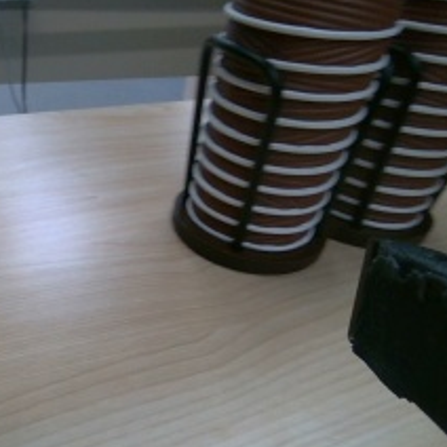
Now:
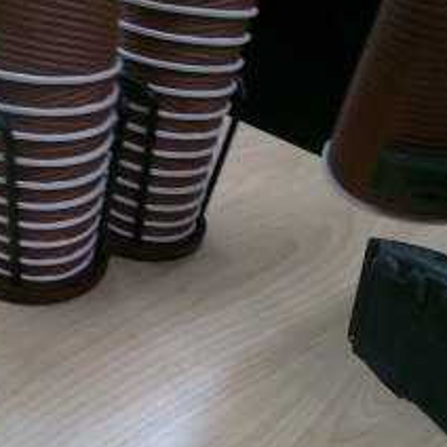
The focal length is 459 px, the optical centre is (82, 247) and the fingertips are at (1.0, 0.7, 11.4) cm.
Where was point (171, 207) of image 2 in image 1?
[404, 192]
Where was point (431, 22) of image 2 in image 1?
out of view
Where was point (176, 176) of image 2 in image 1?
[419, 156]
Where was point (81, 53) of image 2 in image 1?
[370, 6]
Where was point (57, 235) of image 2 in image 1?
[291, 203]
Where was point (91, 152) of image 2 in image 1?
[347, 119]
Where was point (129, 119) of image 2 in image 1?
[387, 89]
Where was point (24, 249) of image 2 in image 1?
[253, 215]
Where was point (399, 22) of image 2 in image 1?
out of view
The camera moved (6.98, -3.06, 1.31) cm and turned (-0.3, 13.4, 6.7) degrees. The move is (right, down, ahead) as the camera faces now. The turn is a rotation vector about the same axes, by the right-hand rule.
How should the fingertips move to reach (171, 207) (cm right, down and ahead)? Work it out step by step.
Match in image 1: (404, 192)
Lens distortion: small
With the camera's turn undone = (404, 192) rotated by (0.3, -13.4, -6.7) degrees = (257, 169)
Shift in x = 257 - 171 = 86 px
Pixels from centre = 257 - 82 = 175 px
Depth = (focal length · move right - pixels from centre · move ahead) / shift = (459 · 6.98 - 175 · 1.31) / 86 = (3203.82 - 229.25) / 86 = 2974.57 / 86 = 34.6 cm
Right of the camera = (x - centre x) · depth / focal length = (171 - 82) · 34.6 / 459 = 6.7 cm
Down from the camera = (y - centre y) · depth / focal length = (207 - 247) · 34.6 / 459 = -3.0 cm
Offset = (right, down, depth) - fingertips = (6.7, -3.0, 34.6) - (1.0, 0.7, 11.4) = (5.7, -3.7, 23.2) cm
Between the fingers? no
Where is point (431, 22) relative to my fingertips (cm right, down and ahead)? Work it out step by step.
Match in image 1: out of view, so can't triangulate
Estimated depth ≈ 17.8 cm
Right of the camera ≈ 13.7 cm
Down from the camera ≈ -8.8 cm
Offset = (right, down, depth) - fingertips = (13.7, -8.8, 17.8) - (1.0, 0.7, 11.4) = (12.7, -9.5, 6.4) cm
Between the fingers? no
